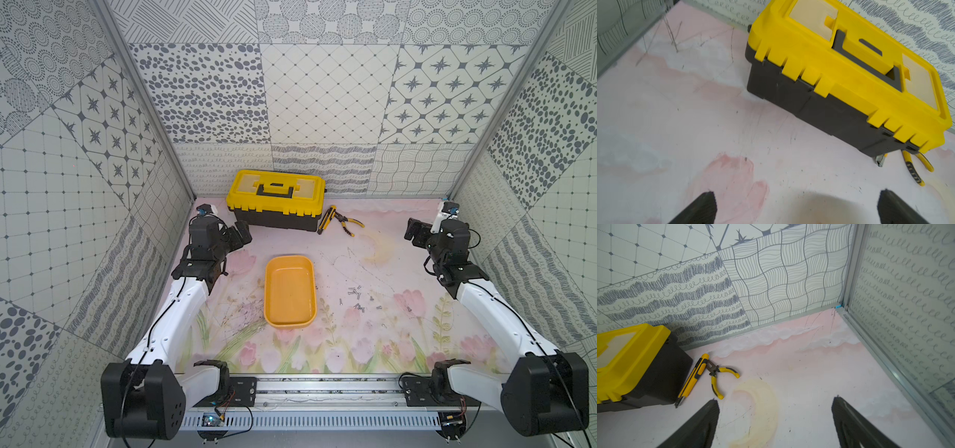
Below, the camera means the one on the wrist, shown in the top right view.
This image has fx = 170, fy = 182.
Let me know the depth of the spot at (693, 219). Use cm. Leave out the unit.
Answer:
8
Could you figure out which of the spot at (681, 44) and the spot at (831, 66) is farther away?
Answer:
spot at (681, 44)
Does the spot at (788, 9) or the spot at (696, 60) sit farther from the camera?
Answer:
spot at (696, 60)
How far off is the yellow-and-black toolbox at (847, 72) from whoever took this picture? Use cm. Leave out the unit.
Answer:
23
If I'm looking through this camera, how far away is the spot at (812, 144)? Use cm. Leave out the unit.
Answer:
36
